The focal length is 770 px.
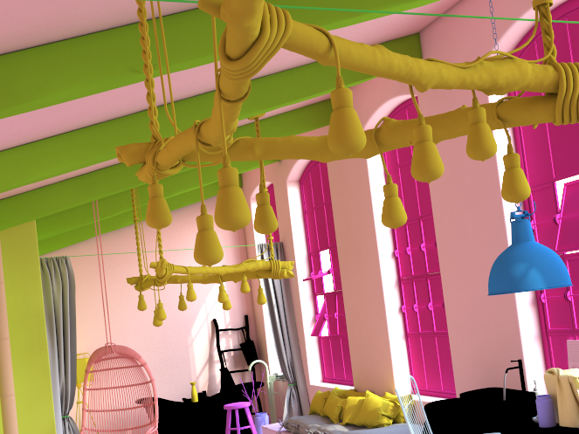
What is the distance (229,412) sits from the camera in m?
10.3

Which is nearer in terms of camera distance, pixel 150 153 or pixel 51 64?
pixel 150 153

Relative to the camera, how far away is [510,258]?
15.4 feet

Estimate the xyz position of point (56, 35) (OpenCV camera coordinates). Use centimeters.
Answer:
(-115, -89, 393)

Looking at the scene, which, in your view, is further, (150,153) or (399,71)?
(150,153)

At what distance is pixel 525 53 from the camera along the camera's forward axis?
6055 mm

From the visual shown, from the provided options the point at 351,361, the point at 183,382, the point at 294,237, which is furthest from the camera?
the point at 183,382

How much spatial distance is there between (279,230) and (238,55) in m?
9.26

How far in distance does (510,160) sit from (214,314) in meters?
10.1

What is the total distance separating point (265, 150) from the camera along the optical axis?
3.17 m

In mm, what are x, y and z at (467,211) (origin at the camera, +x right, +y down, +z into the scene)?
(1520, -45, 6556)

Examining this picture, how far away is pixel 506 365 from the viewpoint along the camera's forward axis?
20.2 feet

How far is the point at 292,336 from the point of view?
35.4 ft

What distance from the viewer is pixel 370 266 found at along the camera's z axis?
27.6ft

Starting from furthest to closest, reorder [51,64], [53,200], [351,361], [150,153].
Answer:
[351,361] > [53,200] > [51,64] > [150,153]

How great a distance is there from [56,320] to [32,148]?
14.8 ft

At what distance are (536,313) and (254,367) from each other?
696 cm

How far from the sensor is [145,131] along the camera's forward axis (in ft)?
20.2

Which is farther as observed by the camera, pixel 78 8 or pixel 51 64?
pixel 51 64

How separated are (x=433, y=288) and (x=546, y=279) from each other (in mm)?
3040

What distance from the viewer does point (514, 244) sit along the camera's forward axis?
4813 mm

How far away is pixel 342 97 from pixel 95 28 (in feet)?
7.86

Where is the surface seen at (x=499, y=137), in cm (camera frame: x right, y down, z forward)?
(168, -63, 616)
